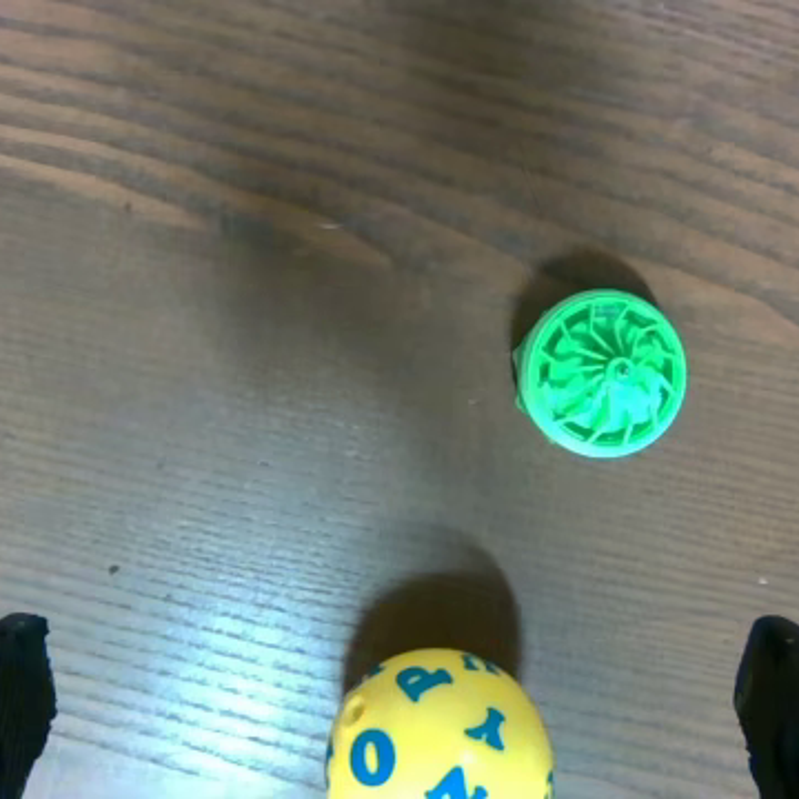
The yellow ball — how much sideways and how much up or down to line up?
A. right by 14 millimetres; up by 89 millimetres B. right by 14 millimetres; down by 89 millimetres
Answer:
B. right by 14 millimetres; down by 89 millimetres
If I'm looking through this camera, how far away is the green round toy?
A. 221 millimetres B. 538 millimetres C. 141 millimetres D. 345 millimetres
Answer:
A. 221 millimetres
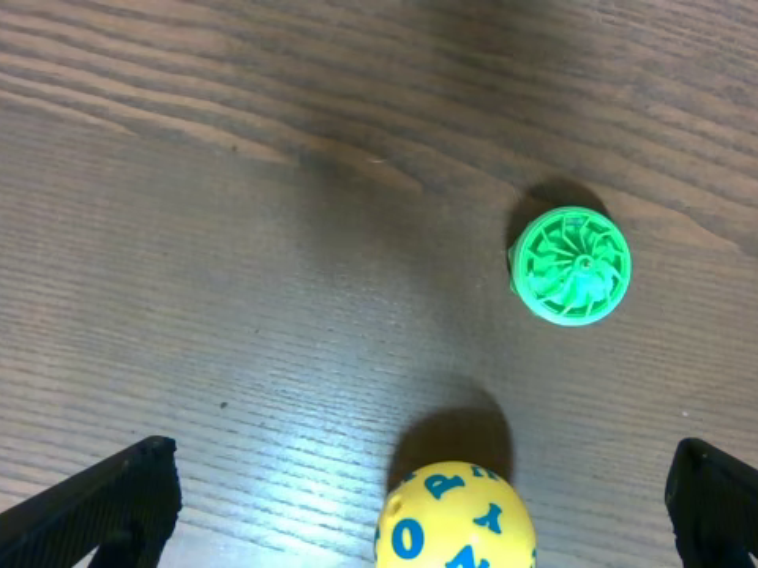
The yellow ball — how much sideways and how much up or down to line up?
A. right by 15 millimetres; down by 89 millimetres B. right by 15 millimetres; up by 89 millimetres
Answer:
A. right by 15 millimetres; down by 89 millimetres
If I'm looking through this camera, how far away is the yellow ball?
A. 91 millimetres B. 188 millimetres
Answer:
B. 188 millimetres
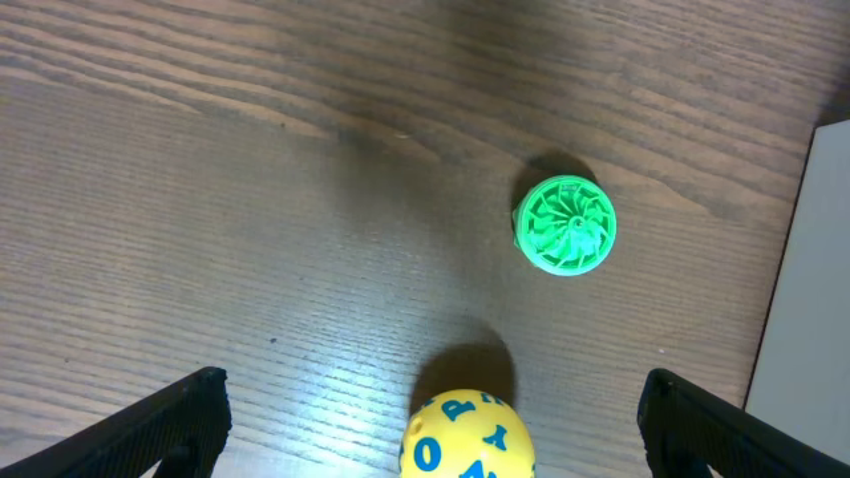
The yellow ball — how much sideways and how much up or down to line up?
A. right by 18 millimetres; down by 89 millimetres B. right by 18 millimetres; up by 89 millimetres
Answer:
A. right by 18 millimetres; down by 89 millimetres
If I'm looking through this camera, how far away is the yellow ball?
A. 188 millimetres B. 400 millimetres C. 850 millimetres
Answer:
A. 188 millimetres
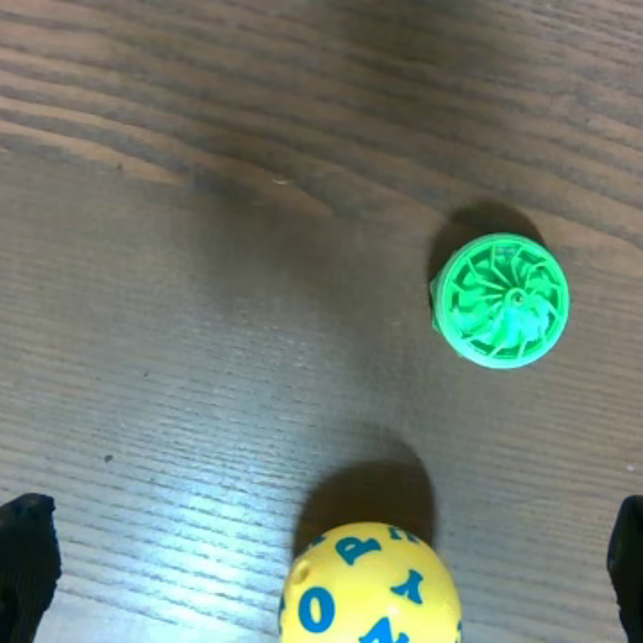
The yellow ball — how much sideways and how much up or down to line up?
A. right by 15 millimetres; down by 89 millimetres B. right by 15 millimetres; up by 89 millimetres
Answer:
A. right by 15 millimetres; down by 89 millimetres
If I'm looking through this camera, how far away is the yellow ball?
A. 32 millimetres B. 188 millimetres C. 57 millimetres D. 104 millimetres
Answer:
B. 188 millimetres
